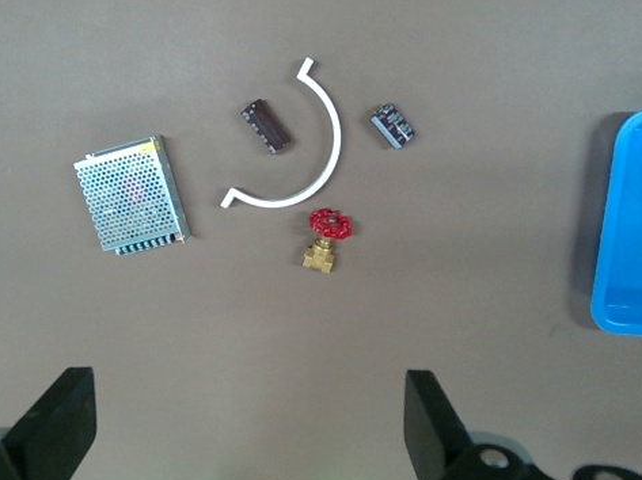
* **the perforated metal box physical width:** 105 mm
* **the perforated metal box depth from viewpoint:** 611 mm
* **the white curved strip at (303, 77) depth value:** 590 mm
